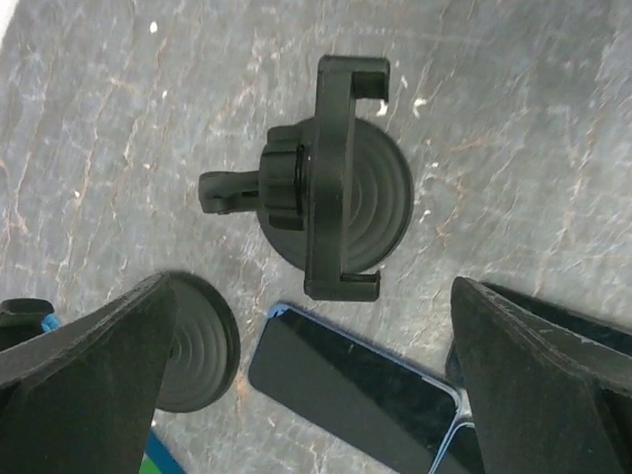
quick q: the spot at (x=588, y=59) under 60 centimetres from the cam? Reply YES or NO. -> YES
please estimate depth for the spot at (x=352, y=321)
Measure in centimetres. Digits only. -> 34.4
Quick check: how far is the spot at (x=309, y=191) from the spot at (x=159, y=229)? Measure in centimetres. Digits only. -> 28.0
